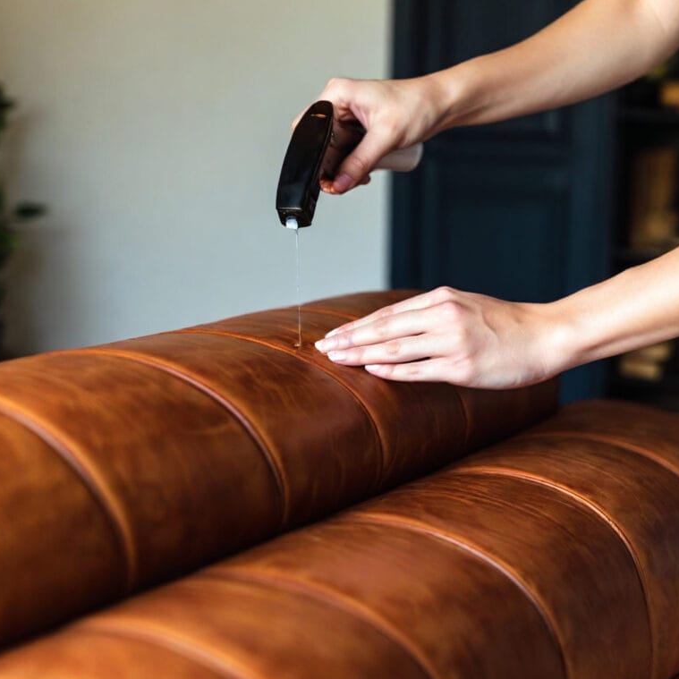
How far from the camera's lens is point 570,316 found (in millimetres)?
1128

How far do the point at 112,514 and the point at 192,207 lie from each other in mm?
3166

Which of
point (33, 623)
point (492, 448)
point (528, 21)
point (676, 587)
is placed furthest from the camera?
point (528, 21)

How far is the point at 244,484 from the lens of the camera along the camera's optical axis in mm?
841

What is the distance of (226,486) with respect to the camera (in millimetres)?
823

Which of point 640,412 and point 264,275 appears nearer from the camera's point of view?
point 640,412

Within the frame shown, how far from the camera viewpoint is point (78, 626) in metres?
0.68

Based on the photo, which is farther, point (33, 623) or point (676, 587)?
point (676, 587)

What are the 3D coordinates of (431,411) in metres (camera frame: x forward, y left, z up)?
(1.10, -0.10, -0.08)

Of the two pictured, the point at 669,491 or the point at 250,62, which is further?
the point at 250,62

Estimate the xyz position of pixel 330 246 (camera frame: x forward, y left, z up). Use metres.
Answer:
(3.89, 0.03, 0.35)

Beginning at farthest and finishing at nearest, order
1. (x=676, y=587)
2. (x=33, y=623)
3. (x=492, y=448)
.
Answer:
1. (x=492, y=448)
2. (x=676, y=587)
3. (x=33, y=623)

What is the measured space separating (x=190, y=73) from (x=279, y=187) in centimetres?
275

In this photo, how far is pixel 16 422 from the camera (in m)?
0.74

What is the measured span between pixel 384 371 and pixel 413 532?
260mm

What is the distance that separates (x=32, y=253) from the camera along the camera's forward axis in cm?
380

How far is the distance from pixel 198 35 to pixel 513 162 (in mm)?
1233

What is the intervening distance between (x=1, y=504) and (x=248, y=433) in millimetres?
248

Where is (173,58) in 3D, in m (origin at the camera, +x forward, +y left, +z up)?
(3.73, 0.60, 1.01)

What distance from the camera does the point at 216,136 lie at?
12.5ft

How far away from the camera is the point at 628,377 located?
3.96 metres

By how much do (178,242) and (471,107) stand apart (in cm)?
241

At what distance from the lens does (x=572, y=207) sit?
12.3ft
